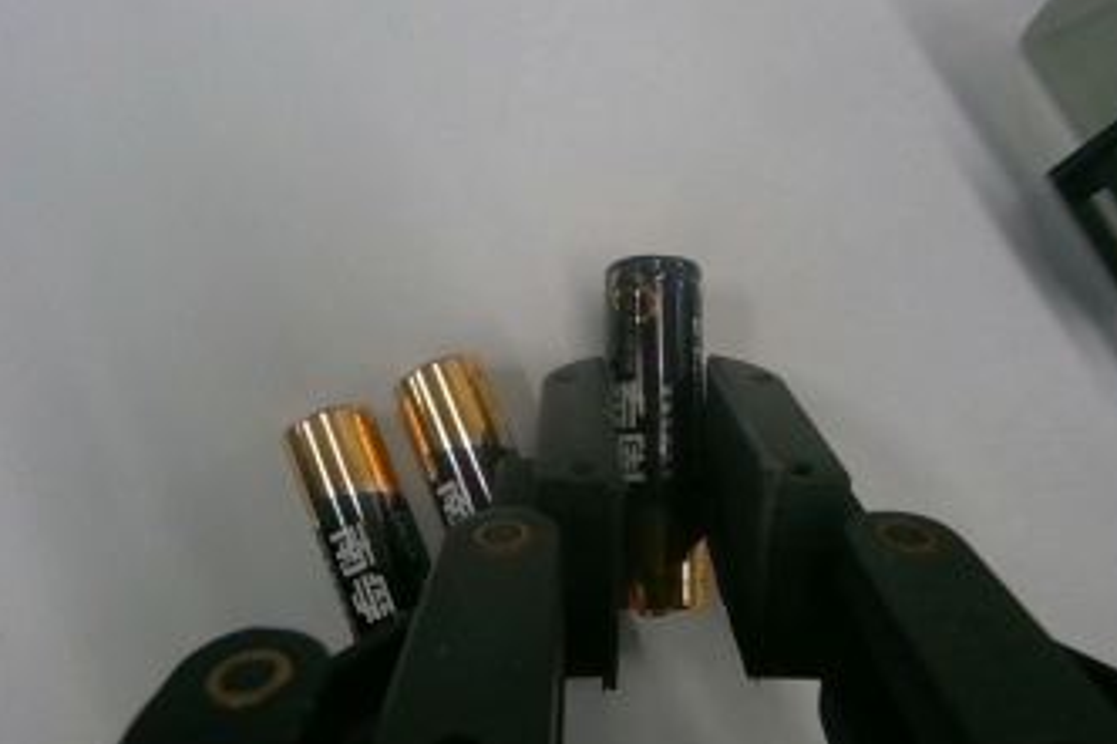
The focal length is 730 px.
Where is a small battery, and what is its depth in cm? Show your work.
Position in the image: (368, 533)
Edges: (318, 532), (406, 498)
Size in pixels = √((406 - 318)² + (532 - 498)²) = 94 px
True size ≈ 1.3 cm
Distance from the camera = focal length × true size / size in pixels = 730 × 1.3 / 94 = 10.1 cm
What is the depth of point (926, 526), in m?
0.071
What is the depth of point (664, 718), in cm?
11.1
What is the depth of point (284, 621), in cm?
11.5
